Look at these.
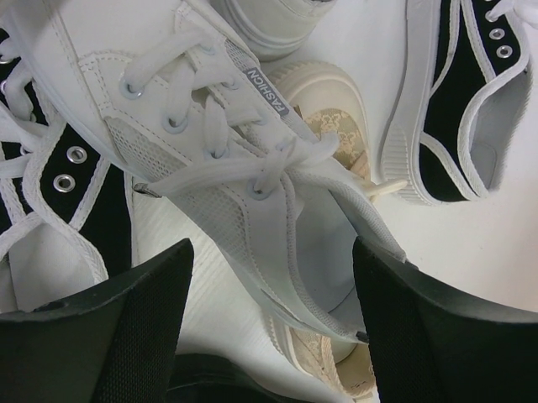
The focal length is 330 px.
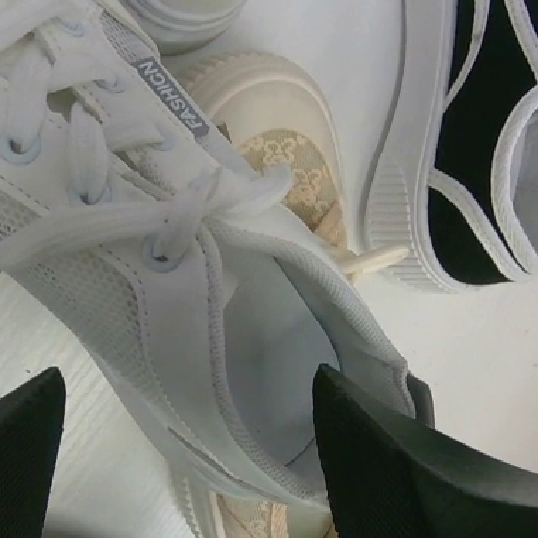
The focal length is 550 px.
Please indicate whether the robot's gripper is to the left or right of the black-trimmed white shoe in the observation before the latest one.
right
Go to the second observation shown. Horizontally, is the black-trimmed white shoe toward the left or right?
right
